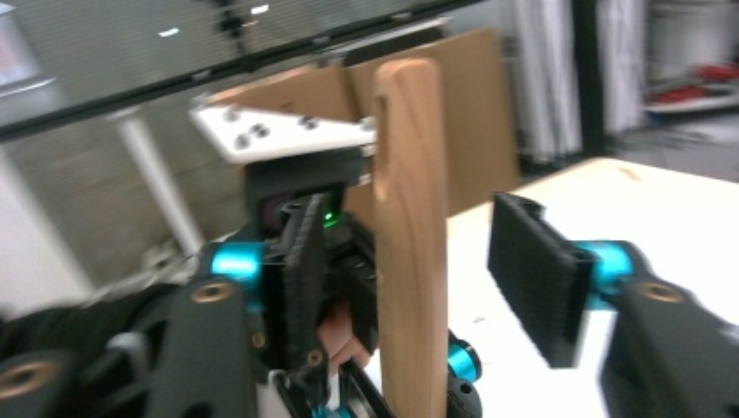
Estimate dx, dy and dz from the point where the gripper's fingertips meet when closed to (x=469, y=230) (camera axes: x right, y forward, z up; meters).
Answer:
(0.142, 0.458, -0.027)

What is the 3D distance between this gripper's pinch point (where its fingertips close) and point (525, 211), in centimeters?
3.5

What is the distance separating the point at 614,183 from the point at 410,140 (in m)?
0.615

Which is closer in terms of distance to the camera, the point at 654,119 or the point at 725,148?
the point at 725,148

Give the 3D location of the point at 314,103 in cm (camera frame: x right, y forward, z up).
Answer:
(-26.6, 184.7, 51.1)

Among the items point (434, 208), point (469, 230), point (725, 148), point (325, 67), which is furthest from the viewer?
point (725, 148)

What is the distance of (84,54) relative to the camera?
206.8 cm

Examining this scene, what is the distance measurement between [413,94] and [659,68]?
345.6cm

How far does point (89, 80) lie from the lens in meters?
2.110

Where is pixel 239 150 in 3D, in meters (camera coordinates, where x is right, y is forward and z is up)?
(-0.054, 0.158, 0.024)

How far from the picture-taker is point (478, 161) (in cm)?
207.6

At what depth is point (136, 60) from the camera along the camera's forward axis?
2.145 metres

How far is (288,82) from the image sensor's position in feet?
5.870

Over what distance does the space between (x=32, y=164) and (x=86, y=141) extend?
31.6cm

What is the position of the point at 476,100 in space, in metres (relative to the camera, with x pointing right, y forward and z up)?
(0.560, 1.973, 0.565)

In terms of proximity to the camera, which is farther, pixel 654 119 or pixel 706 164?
pixel 654 119

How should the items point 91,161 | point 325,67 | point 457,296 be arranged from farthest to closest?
point 91,161 > point 325,67 > point 457,296

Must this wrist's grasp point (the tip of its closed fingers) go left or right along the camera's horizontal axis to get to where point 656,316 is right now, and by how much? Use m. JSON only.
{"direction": "right", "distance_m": 0.039}

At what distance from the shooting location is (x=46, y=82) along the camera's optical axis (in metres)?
2.050

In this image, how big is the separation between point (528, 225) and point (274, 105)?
72.54 inches

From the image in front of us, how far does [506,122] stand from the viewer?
206.8cm

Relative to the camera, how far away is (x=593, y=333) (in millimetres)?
335

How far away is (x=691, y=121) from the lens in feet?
8.126

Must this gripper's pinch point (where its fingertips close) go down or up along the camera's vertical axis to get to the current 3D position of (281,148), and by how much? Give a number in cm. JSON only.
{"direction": "up", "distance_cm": 3.2}

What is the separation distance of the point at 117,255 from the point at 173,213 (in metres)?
0.652

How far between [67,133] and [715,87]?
159.03 inches

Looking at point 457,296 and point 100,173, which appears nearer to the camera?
point 457,296
